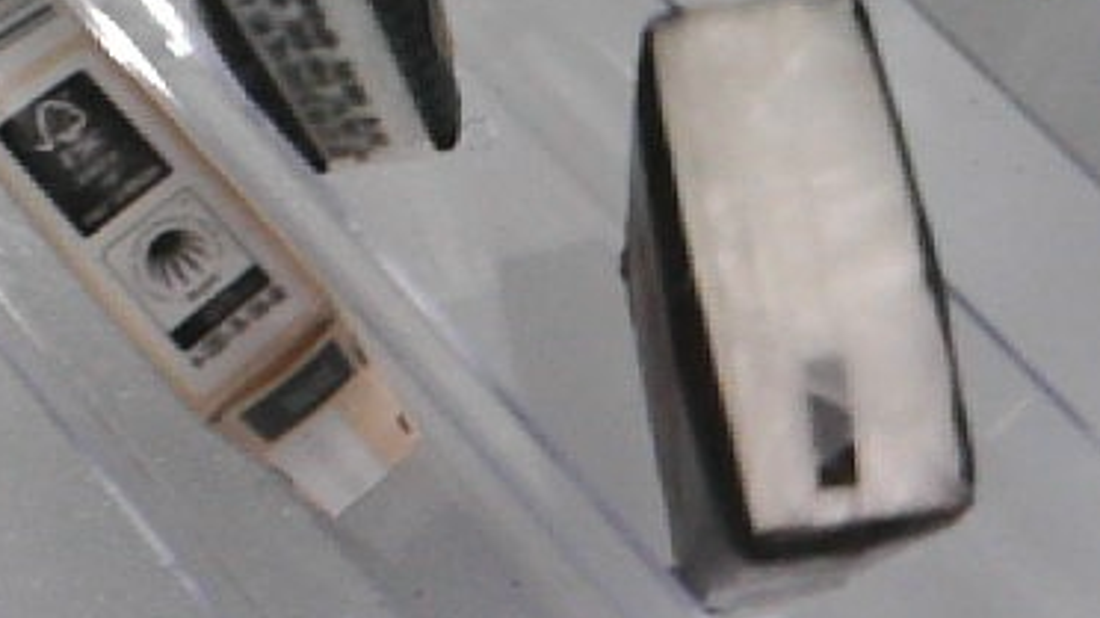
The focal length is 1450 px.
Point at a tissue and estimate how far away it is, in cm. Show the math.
Position in the image: (793, 282)
Opposite edges: (735, 5), (837, 572)
Apparent size = √((837 - 735)² + (572 - 5)²) = 576 px
True size ≈ 5.6 cm
Depth = focal length · true size / apparent size = 1450 · 5.6 / 576 = 14.1 cm
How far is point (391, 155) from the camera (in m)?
0.216
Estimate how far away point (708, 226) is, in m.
0.138
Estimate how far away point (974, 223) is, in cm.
30.0
